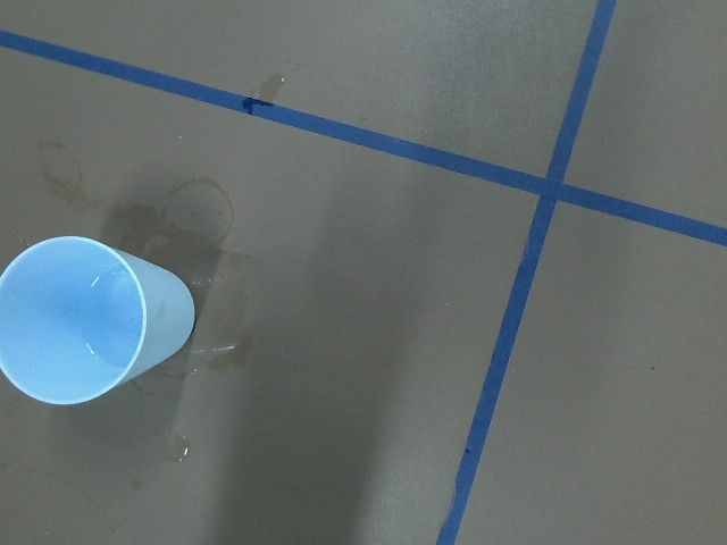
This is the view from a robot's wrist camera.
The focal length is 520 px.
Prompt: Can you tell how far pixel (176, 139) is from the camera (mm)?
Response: 323

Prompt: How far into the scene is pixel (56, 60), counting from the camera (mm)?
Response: 331

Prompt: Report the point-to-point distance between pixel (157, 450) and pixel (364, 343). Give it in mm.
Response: 142

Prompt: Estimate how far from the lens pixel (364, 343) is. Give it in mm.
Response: 310

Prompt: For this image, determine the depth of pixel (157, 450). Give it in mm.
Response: 317

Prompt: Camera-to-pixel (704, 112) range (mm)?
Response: 298

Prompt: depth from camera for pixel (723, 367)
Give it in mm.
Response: 293

